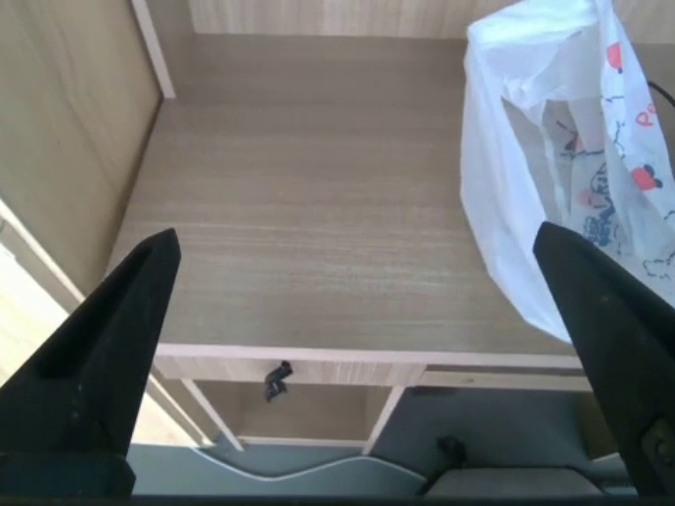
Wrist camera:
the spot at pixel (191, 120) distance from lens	0.540 m
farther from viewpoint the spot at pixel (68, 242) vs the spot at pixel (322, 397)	The spot at pixel (322, 397)
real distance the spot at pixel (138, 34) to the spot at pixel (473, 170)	0.383 m
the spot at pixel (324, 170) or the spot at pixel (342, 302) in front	The spot at pixel (342, 302)
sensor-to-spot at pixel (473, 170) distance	0.439 m
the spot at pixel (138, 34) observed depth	0.494 m
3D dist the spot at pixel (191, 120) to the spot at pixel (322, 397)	0.623 m
